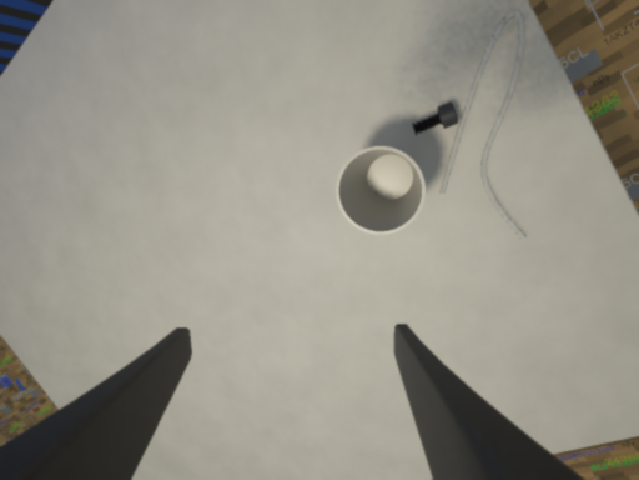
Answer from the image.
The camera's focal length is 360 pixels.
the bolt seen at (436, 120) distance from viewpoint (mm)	394
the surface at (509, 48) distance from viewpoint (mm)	370
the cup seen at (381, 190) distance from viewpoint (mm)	447
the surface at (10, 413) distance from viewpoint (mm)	2009
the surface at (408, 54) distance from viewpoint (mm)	398
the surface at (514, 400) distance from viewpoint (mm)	485
